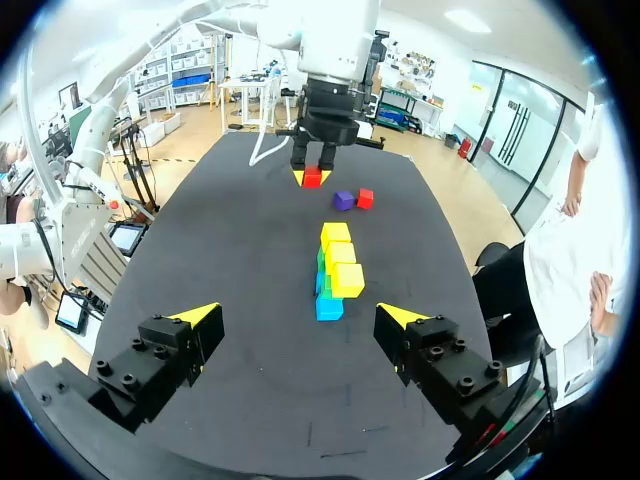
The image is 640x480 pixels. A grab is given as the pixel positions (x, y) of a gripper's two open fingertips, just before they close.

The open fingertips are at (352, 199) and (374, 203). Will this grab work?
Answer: Yes

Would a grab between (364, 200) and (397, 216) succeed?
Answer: No

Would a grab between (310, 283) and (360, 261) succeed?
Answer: Yes

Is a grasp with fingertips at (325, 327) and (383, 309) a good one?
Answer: No

